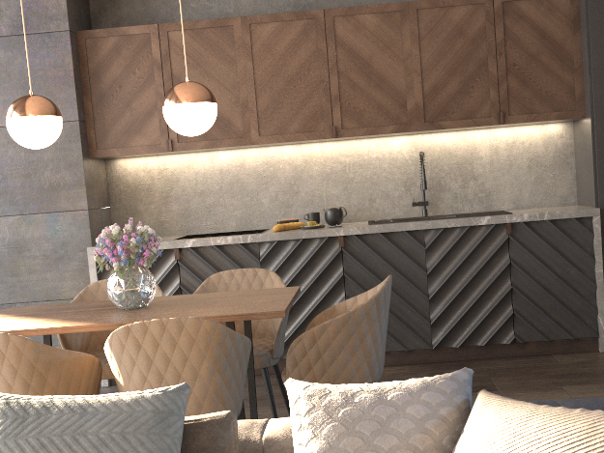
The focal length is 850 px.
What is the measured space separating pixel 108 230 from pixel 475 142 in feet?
10.4

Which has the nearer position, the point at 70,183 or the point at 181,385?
the point at 181,385

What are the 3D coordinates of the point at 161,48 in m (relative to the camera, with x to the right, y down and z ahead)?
(-0.95, -1.21, 5.89)

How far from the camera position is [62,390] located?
3.18 metres

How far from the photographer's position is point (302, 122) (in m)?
5.85

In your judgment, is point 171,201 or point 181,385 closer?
point 181,385

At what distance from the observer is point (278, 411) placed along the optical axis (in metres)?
4.78

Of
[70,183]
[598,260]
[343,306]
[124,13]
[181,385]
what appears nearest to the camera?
[181,385]

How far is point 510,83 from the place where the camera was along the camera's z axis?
5725 millimetres

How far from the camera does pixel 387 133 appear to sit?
229 inches

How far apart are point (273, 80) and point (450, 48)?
1218 mm

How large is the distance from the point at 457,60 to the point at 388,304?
2646 mm

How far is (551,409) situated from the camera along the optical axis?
200 cm

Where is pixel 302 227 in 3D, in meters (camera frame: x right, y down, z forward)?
(0.01, 0.01, 5.80)

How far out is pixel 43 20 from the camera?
5.80 m

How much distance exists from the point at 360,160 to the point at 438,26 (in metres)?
1.09

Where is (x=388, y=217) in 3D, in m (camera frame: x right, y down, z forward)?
(0.63, -0.06, 6.18)

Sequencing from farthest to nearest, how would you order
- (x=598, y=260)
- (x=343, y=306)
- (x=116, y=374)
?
1. (x=598, y=260)
2. (x=343, y=306)
3. (x=116, y=374)

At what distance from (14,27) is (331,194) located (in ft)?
7.96

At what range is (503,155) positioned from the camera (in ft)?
20.0

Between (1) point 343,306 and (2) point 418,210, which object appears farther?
(2) point 418,210

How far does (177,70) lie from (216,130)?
1.61 feet

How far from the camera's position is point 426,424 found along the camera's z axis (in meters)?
2.13
